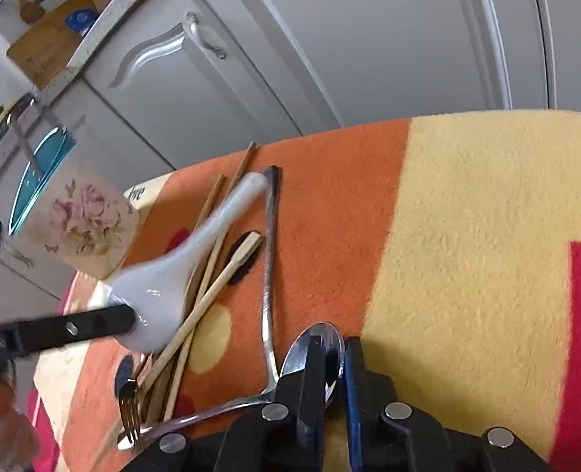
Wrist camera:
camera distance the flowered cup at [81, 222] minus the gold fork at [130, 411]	96 mm
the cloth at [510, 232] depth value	116 mm
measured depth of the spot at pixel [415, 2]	317 mm
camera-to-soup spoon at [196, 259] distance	204 mm
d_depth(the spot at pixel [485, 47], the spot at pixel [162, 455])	264 mm
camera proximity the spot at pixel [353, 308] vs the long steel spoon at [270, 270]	The spot at pixel [353, 308]
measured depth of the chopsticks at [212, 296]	188 mm
